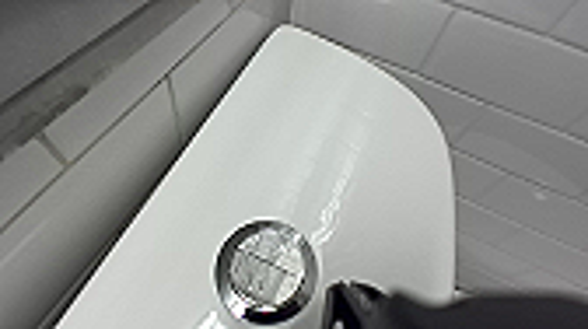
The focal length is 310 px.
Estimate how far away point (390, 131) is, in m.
0.268
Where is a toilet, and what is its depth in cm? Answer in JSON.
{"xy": [299, 204], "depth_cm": 22.3}
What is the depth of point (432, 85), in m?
0.356
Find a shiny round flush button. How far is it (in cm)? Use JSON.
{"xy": [267, 264], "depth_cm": 19.5}
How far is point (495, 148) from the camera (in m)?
0.376
